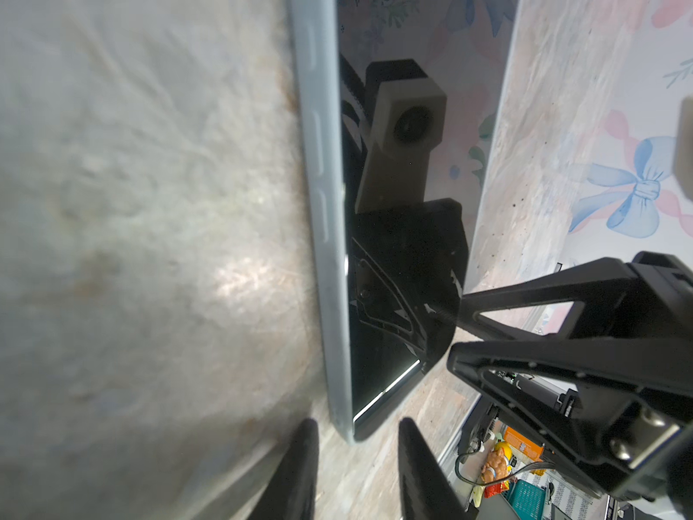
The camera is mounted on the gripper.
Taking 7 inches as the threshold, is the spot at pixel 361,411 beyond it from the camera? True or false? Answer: False
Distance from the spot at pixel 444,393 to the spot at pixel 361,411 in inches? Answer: 5.4
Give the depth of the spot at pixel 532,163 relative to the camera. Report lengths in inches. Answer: 7.5
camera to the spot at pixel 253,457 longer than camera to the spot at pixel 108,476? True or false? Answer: True
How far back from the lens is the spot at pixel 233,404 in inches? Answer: 2.7
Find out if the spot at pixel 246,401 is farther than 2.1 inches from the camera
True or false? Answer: True
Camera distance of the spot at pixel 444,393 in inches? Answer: 8.2
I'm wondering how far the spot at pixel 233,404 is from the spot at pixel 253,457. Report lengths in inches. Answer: 0.9
